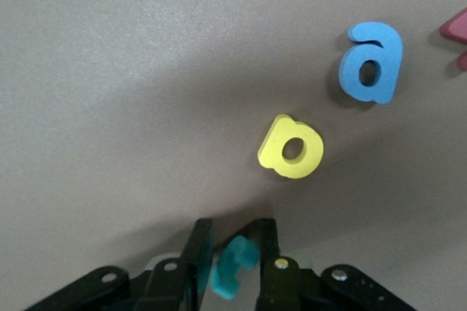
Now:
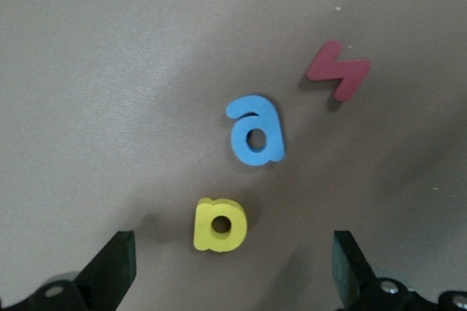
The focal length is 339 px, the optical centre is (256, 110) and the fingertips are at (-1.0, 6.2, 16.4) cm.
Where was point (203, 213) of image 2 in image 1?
[282, 128]
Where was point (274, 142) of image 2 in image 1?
[386, 82]
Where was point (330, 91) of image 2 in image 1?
[458, 55]
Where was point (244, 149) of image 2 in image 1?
[354, 77]
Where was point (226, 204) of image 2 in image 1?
[310, 128]
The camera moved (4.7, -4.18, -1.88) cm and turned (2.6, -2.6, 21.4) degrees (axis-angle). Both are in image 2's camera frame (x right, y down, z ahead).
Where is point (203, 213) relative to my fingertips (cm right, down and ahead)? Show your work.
In image 1: (282, 128)
Lens distortion: small
With the camera's turn undone = (282, 128) rotated by (-2.6, 2.6, -21.4) degrees = (305, 130)
Shift in x = 305 - 203 = 102 px
Pixels from centre = 305 - 256 = 49 px
Depth = (focal length × move right - pixels from centre × move ahead) / shift = (339 × 4.7 - 49 × (-1.88)) / 102 = (1593.3 - (-92.12)) / 102 = 1685.42 / 102 = 16.5 cm
Right of the camera = (x - centre x) × depth / focal length = (203 - 256) × 16.5 / 339 = -2.6 cm
Down from the camera = (y - centre y) × depth / focal length = (213 - 110) × 16.5 / 339 = 5.0 cm
From the fingertips = (right, down, depth) - fingertips = (-2.6, 5.0, 16.5) - (-1.0, 6.2, 16.4) = (-1.6, -1.2, 0.1) cm
Between the fingers? maybe
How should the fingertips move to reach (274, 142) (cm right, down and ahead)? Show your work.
In image 1: (386, 82)
Lens distortion: small
With the camera's turn undone = (386, 82) rotated by (-2.6, 2.6, -21.4) degrees = (386, 48)
Shift in x = 386 - 274 = 112 px
Pixels from centre = 386 - 256 = 130 px
Depth = (focal length × move right - pixels from centre × move ahead) / shift = (339 × 4.7 - 130 × (-1.88)) / 112 = (1593.3 - (-244.4)) / 112 = 1837.7 / 112 = 16.4 cm
Right of the camera = (x - centre x) × depth / focal length = (274 - 256) × 16.4 / 339 = 0.9 cm
Down from the camera = (y - centre y) × depth / focal length = (142 - 110) × 16.4 / 339 = 1.5 cm
From the fingertips = (right, down, depth) - fingertips = (0.9, 1.5, 16.4) - (-1.0, 6.2, 16.4) = (1.9, -4.7, 0.0) cm
Between the fingers? no
